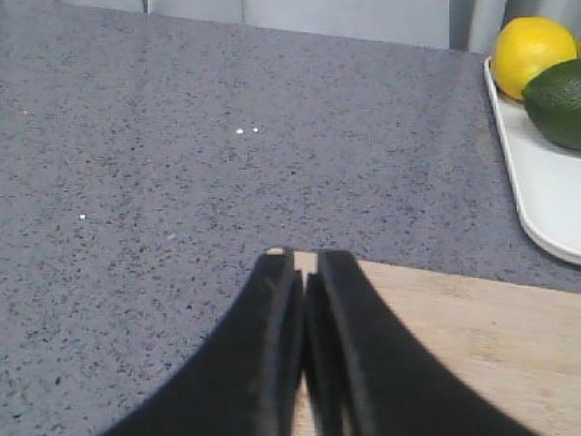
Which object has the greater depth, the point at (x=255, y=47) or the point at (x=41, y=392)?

the point at (x=255, y=47)

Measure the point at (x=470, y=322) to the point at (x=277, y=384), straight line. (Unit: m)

0.286 m

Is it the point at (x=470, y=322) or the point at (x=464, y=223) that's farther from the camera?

the point at (x=464, y=223)

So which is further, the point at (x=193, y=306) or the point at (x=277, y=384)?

the point at (x=193, y=306)

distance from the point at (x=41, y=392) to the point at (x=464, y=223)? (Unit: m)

0.253 m

